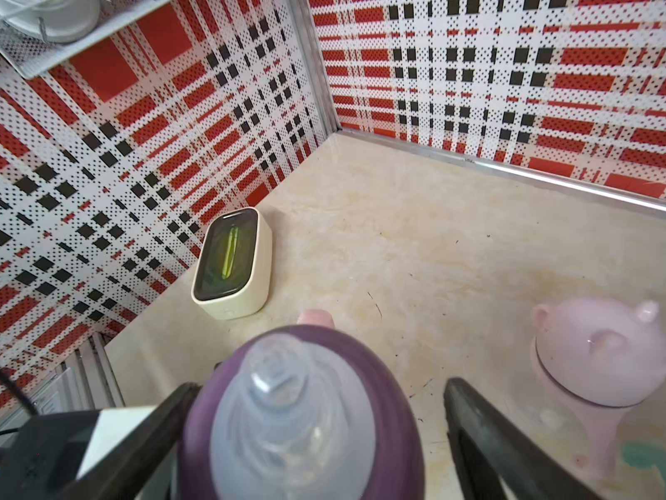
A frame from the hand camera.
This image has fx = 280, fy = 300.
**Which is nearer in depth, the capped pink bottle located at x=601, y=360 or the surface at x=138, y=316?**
capped pink bottle located at x=601, y=360

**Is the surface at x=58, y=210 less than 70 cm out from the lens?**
yep

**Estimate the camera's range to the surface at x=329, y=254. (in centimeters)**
53.2

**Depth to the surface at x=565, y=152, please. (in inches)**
19.9

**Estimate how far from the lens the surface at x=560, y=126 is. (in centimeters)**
48.4

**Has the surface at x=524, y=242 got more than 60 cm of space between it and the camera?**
nope

